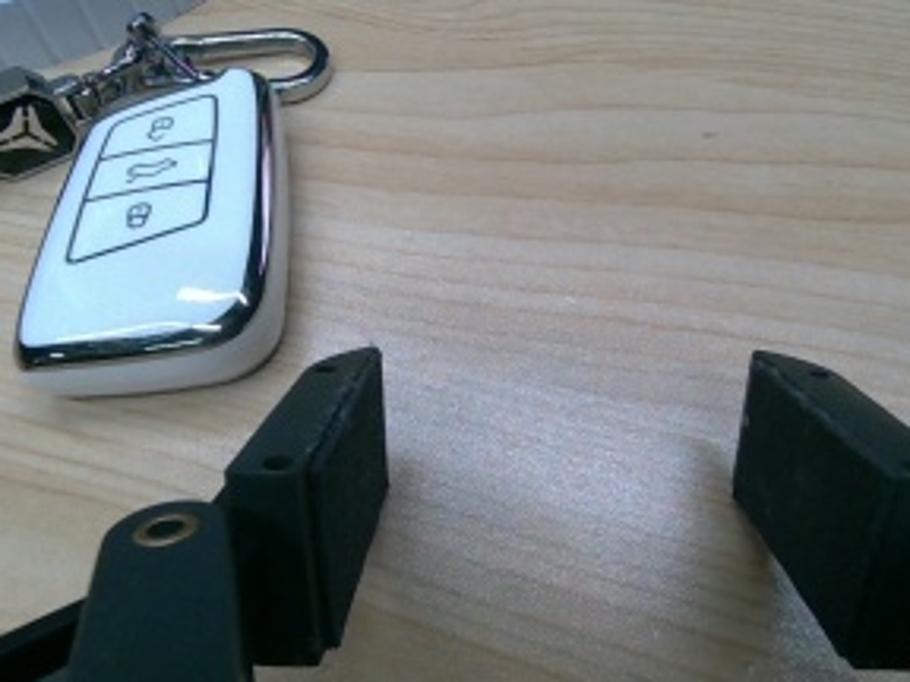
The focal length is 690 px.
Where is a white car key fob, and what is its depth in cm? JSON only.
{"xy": [153, 311], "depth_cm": 10.4}
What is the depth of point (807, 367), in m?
0.09
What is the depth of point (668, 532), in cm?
10.5
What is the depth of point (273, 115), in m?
0.13
